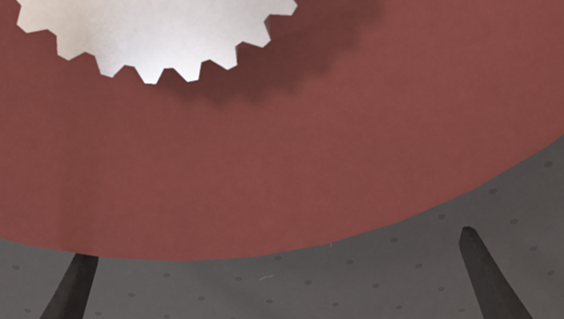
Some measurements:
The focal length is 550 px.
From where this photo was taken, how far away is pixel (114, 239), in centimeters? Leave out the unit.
11.9
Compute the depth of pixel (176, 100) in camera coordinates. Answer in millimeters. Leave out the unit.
115
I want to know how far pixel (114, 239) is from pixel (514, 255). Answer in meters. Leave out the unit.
0.117
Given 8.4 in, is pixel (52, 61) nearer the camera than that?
Yes.
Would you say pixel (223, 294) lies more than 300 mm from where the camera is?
No.
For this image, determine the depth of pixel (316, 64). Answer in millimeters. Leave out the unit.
111
